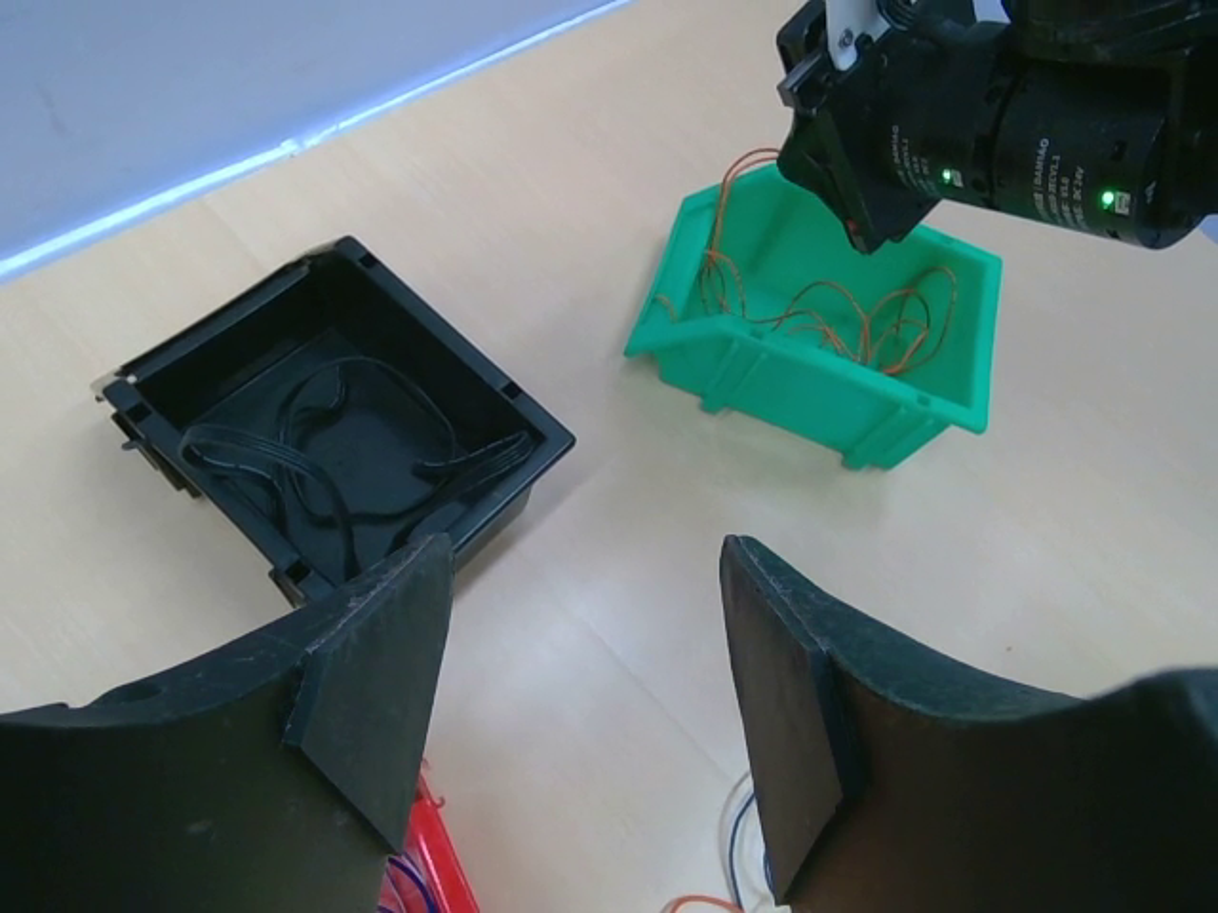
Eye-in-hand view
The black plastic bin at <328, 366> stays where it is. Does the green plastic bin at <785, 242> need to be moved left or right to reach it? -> left
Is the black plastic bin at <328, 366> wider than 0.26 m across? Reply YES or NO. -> NO
